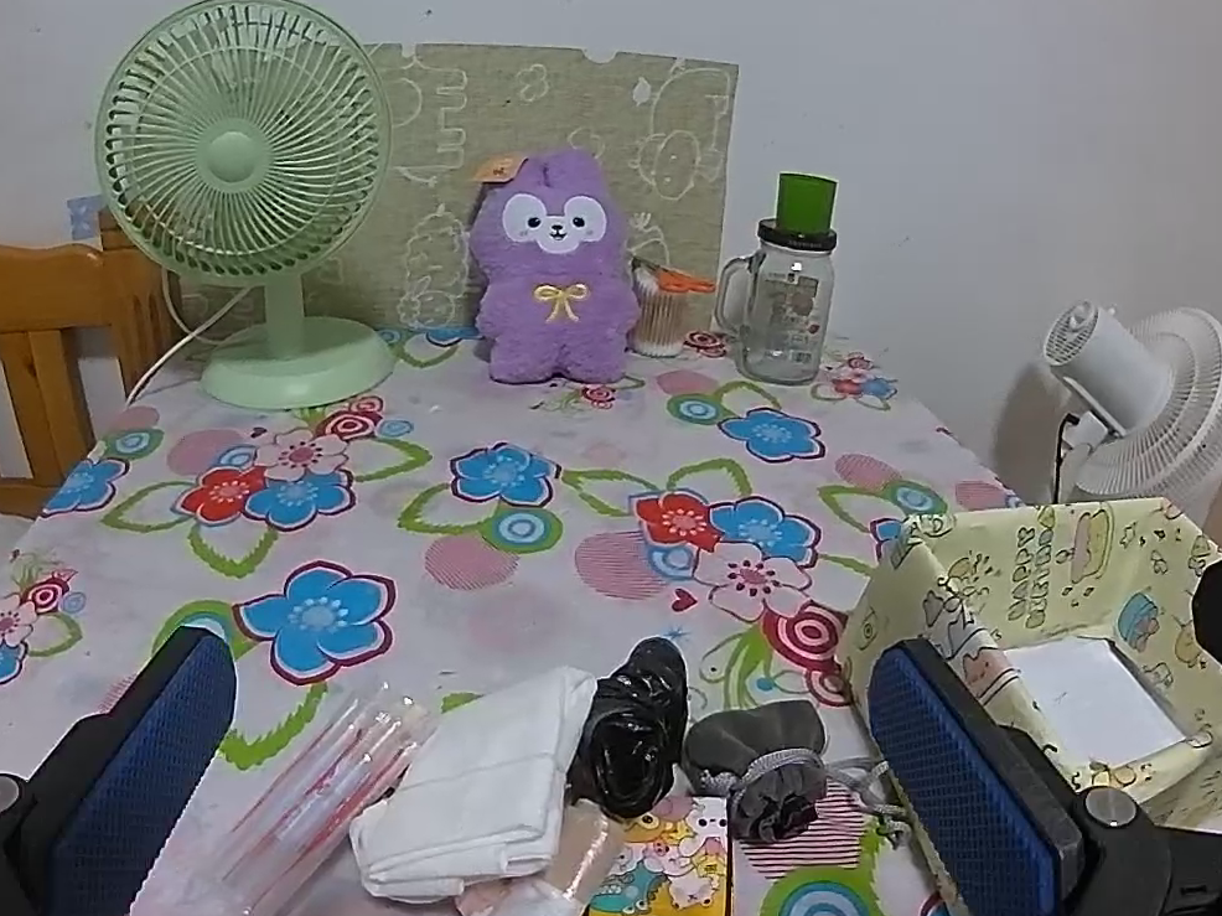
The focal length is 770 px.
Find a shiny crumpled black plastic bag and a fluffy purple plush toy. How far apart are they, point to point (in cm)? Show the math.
Shiny crumpled black plastic bag: pixel (635, 722), depth: about 24.3 cm
Fluffy purple plush toy: pixel (552, 268), depth: about 64.0 cm
Gap in the image plane: about 22.9 cm
Depth gap = 64.0 - 24.3 = 39.7 cm
Straight-line distance = sqrt(gap in the image plane^2 + depth gap^2) = sqrt(22.9^2 + 39.7^2) = 45.8 cm
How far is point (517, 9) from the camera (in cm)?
64.7
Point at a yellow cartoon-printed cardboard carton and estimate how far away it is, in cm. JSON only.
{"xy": [658, 893], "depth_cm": 22.3}
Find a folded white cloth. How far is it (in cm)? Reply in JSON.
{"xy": [487, 769], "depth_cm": 22.2}
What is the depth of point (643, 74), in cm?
68.7
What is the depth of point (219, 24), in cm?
43.0
